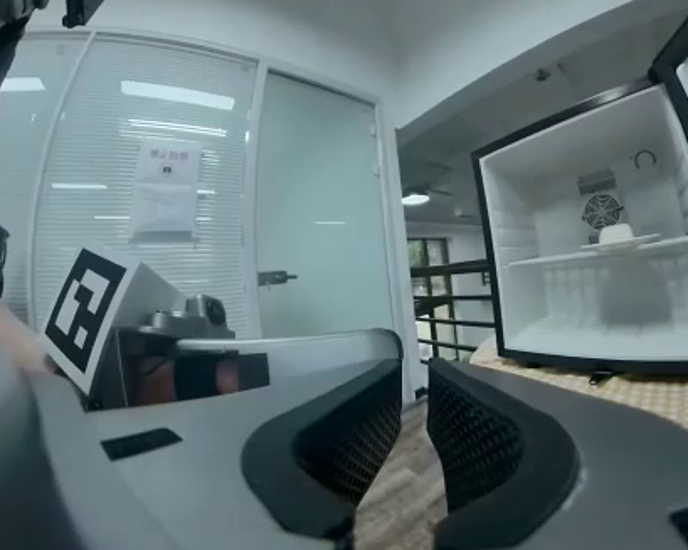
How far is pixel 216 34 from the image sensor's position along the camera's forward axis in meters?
1.23

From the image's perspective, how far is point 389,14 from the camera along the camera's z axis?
1.86 m

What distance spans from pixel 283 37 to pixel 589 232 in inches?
86.30

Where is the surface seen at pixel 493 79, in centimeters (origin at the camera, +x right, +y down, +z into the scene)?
(89.9, -124.5, 113.9)

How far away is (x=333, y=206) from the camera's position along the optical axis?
1625mm

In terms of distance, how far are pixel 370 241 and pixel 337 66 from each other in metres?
1.41

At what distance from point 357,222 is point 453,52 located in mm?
1466

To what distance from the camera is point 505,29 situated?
92.9 centimetres

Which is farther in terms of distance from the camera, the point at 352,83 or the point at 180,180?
the point at 352,83

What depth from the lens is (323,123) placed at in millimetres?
1601

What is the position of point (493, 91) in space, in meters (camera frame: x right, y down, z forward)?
(0.966, -1.248, 1.249)

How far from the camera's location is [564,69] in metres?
1.49

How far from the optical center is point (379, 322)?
1.75 meters

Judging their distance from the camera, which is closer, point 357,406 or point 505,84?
point 357,406

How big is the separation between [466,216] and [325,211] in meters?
2.29

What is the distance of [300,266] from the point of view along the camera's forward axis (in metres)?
1.52

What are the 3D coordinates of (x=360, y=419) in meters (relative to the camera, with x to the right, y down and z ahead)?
(0.004, 0.055, 0.093)

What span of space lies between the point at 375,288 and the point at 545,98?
10.012ft

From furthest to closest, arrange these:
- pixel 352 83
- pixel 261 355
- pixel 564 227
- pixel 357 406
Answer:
pixel 352 83, pixel 564 227, pixel 261 355, pixel 357 406

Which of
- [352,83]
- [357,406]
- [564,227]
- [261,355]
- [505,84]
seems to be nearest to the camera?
[357,406]

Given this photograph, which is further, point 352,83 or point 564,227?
point 352,83

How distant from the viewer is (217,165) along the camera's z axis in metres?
1.29

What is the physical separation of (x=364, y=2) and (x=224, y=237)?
262.3 cm
